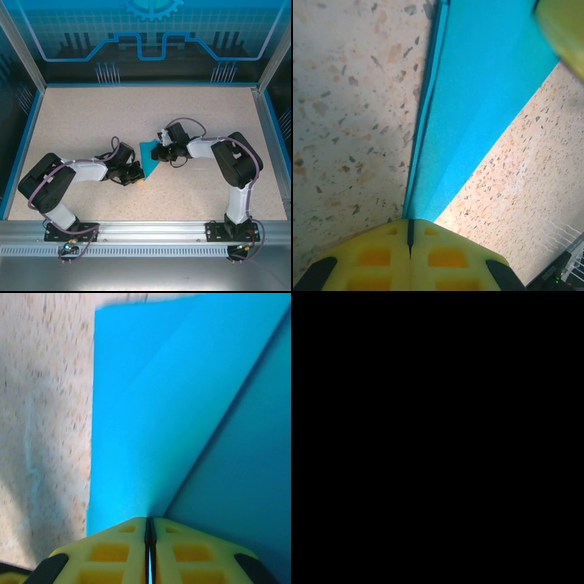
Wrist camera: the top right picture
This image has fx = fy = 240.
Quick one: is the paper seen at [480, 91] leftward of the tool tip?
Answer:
No.
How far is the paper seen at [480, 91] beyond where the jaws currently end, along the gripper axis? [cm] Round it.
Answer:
2 centimetres.
